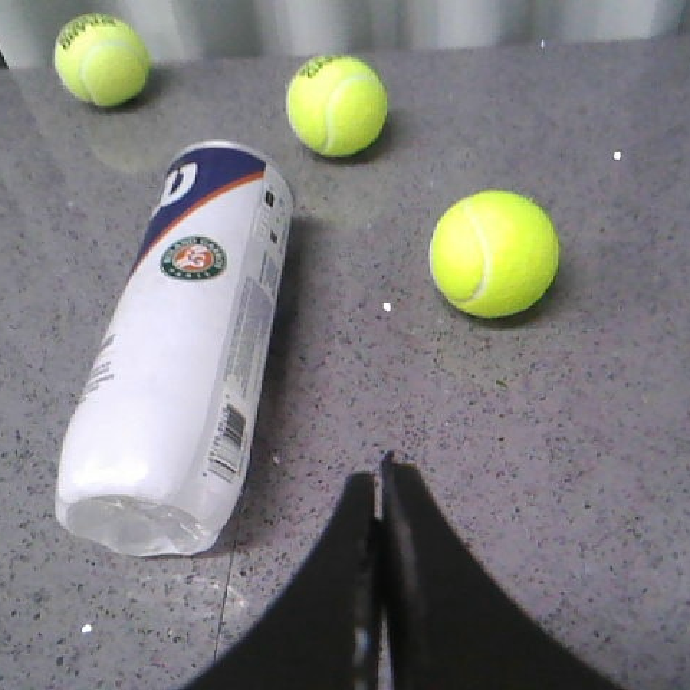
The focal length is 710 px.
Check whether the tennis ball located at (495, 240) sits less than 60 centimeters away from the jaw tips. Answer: Yes.
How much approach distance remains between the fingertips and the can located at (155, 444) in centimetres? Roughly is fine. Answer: 14 centimeters.
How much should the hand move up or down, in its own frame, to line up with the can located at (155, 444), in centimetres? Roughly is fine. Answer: Down by 6 centimeters.
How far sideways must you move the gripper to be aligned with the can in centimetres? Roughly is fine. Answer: Left by 9 centimeters.
